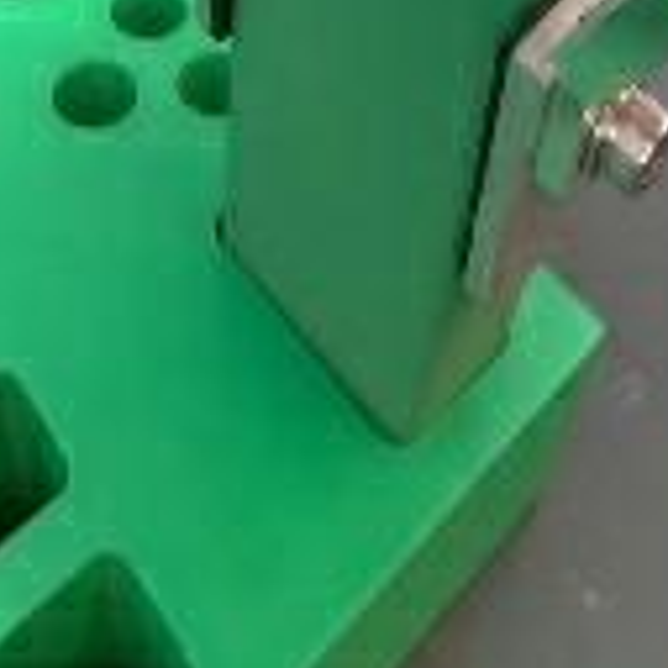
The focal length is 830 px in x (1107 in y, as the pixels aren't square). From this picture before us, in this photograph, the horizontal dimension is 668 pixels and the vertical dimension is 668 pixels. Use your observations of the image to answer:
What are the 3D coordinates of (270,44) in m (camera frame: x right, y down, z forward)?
(-0.012, -0.040, 0.150)

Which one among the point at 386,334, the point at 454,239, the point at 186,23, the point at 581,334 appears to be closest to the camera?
the point at 454,239

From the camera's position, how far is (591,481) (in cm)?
22.5

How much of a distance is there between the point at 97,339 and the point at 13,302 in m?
0.020

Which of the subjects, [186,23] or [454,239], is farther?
[186,23]

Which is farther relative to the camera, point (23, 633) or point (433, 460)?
point (433, 460)

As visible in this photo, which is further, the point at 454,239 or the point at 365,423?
the point at 365,423

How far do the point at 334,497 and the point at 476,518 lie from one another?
1.38 inches

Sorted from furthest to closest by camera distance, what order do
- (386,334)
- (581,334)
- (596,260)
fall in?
(596,260)
(581,334)
(386,334)

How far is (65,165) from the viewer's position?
0.633 feet

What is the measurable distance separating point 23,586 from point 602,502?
0.149m

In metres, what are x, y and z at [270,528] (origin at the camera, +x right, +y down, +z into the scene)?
(-0.012, 0.026, 0.151)

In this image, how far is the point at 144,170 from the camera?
195 millimetres

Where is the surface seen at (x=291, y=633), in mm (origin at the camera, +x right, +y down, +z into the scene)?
(-7, 38, 141)

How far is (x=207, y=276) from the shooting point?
180mm

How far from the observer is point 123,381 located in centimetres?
16.4

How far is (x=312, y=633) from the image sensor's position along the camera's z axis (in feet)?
0.466

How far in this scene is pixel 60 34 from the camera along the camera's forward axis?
8.60 inches

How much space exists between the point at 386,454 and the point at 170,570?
0.044 metres

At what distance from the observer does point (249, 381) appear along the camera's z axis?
0.167m

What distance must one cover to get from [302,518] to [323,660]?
0.065 ft

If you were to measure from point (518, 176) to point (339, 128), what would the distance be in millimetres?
38

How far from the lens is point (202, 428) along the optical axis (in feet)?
0.525
